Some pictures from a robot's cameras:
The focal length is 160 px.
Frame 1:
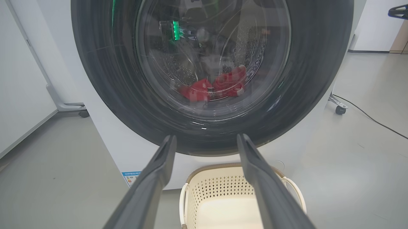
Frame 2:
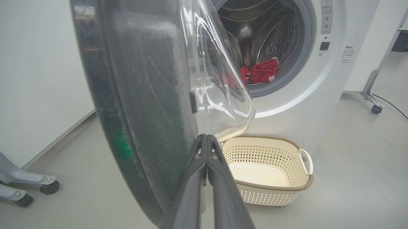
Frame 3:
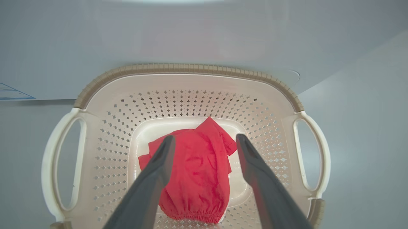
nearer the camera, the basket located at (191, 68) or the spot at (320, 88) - the basket located at (191, 68)
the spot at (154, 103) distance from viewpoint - 0.233 meters
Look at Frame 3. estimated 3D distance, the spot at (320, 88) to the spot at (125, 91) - 0.450 meters
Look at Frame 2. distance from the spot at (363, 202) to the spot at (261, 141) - 0.362 meters
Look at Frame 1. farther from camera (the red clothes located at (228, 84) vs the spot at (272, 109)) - the red clothes located at (228, 84)
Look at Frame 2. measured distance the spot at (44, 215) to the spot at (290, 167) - 0.864 meters
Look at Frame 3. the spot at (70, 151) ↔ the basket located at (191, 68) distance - 0.248 meters
